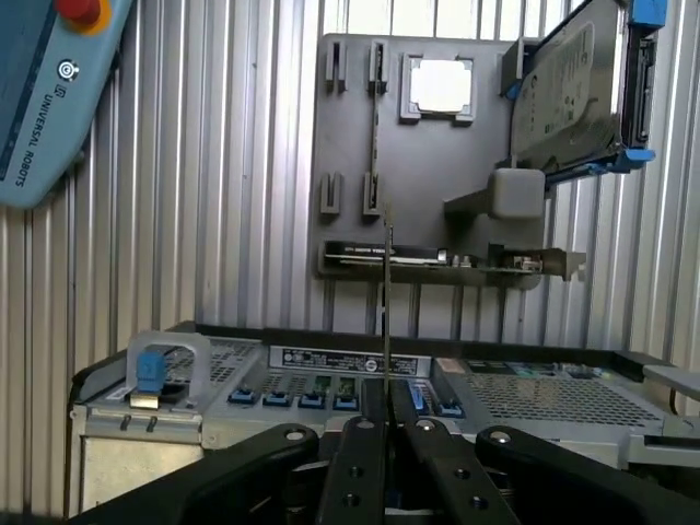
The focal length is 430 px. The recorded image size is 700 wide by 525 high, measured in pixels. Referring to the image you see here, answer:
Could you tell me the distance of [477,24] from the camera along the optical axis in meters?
0.381

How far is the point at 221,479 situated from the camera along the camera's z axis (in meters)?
0.084

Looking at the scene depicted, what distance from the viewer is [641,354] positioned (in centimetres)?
37.3

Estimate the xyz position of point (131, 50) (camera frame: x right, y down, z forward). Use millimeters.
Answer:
(-195, -194, 382)

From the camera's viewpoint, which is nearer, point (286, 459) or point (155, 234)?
point (286, 459)

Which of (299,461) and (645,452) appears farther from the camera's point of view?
(645,452)

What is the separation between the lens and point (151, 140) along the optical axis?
15.22 inches

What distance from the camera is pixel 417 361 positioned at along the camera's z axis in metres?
0.380

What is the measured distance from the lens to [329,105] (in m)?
0.380

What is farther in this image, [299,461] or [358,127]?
[358,127]

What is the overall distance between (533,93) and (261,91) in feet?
0.751

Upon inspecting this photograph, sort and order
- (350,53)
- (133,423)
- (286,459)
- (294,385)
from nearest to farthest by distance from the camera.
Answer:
(286,459)
(133,423)
(294,385)
(350,53)

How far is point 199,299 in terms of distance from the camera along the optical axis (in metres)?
0.393

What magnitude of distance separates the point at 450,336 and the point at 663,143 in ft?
0.859

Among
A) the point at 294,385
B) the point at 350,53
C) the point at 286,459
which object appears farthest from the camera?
the point at 350,53

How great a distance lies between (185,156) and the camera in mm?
387

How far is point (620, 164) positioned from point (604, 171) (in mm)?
23

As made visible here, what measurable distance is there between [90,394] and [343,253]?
0.180 metres

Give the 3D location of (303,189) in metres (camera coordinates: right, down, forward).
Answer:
(-0.041, -0.070, 0.389)

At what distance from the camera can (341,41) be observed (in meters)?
0.375

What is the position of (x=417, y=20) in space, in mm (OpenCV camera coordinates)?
(61, -220, 380)

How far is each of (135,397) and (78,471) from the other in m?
0.050

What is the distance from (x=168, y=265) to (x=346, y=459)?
1.134 feet
